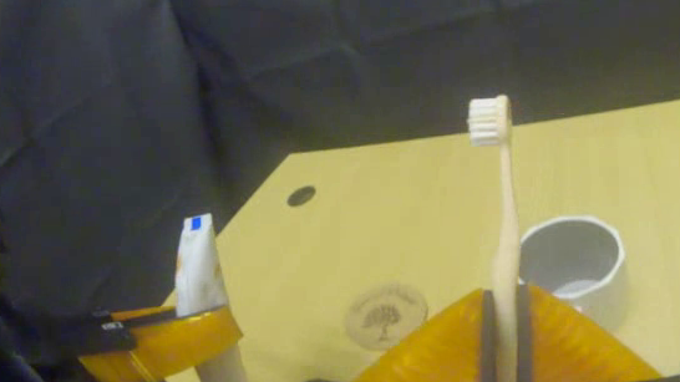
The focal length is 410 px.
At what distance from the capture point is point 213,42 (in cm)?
88.3

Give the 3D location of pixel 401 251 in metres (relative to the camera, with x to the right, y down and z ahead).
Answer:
(0.066, 0.078, 0.447)

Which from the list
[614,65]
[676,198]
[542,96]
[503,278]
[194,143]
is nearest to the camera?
[503,278]

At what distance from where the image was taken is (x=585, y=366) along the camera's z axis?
3.28 inches

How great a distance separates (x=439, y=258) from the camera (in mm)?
411

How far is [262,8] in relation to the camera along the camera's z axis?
2.407 ft

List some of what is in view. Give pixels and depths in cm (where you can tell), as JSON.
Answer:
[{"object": "round wooden coaster", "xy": [384, 315], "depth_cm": 38.1}, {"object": "tube", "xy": [199, 271]}, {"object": "wooden toothbrush", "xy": [505, 210]}]

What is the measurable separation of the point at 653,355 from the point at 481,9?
21.73 inches

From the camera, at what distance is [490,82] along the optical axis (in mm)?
584

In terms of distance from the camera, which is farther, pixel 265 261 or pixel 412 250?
pixel 265 261

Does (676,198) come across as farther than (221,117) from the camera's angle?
No

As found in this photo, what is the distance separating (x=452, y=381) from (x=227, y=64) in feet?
3.108

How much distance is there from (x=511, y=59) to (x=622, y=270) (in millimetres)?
452

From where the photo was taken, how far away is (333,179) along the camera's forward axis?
647 mm

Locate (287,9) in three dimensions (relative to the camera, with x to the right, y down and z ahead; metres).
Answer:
(-0.128, -0.379, 0.702)

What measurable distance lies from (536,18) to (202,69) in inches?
32.54

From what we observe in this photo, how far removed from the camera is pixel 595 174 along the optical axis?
0.383 metres

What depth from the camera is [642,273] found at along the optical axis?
265 millimetres
